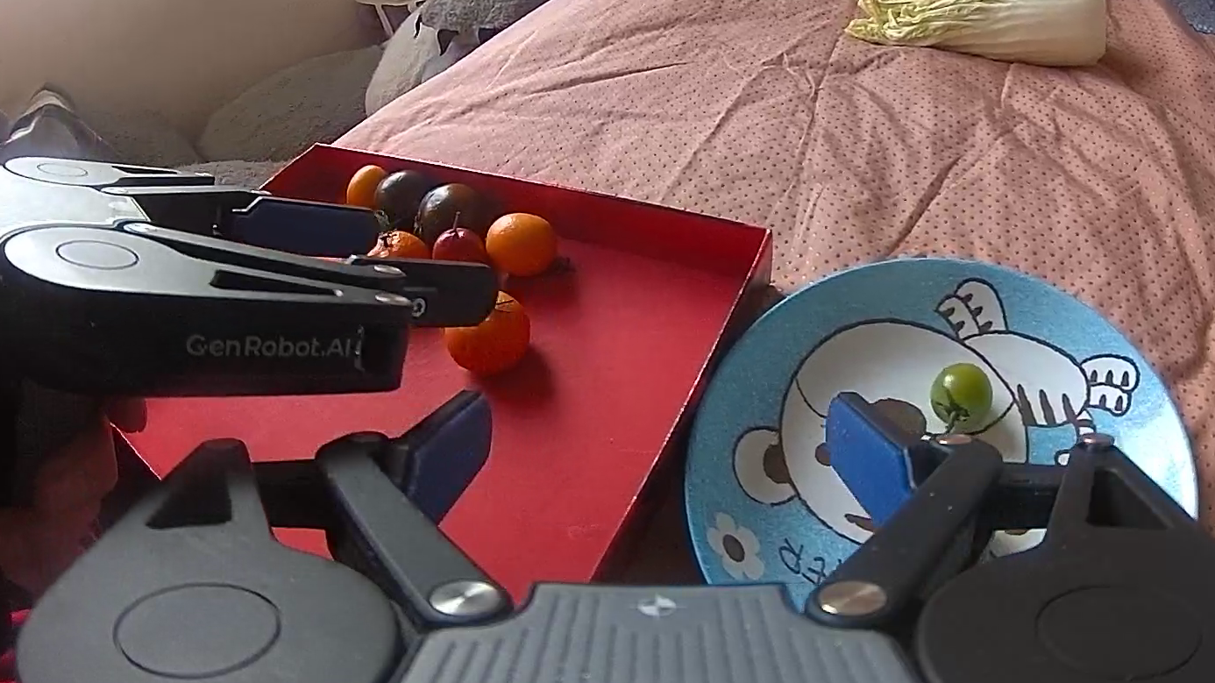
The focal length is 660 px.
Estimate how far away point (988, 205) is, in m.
0.330
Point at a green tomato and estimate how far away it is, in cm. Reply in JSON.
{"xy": [960, 394], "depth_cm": 23.4}
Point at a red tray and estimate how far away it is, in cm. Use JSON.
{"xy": [628, 330], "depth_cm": 30.3}
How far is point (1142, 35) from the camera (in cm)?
41.3
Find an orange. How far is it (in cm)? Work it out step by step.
Pixel: (487, 347)
Opposite edges: (457, 363), (526, 314)
Apparent span = √((526 - 457)² + (363 - 314)²) = 85 px
Actual span ≈ 3.8 cm
Depth = focal length · actual span / apparent span = 660 · 3.8 / 85 = 29.5 cm
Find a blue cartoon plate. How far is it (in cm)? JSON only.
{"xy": [770, 513], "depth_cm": 22.9}
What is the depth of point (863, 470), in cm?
11.2
